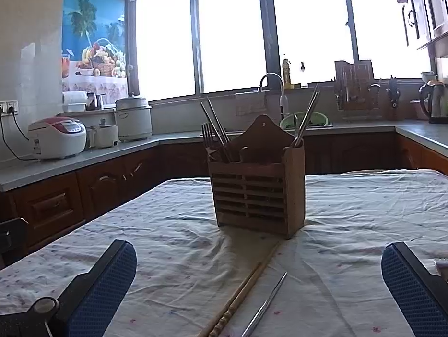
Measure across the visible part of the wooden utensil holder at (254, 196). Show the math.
Actual span ~ 15.7 cm
Edge pixels: (214, 204), (304, 189)
Span in pixels = sqrt((304 - 214)**2 + (204 - 189)**2) = 91 px
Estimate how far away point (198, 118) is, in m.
2.371
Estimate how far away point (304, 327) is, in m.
0.240
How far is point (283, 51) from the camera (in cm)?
229.4
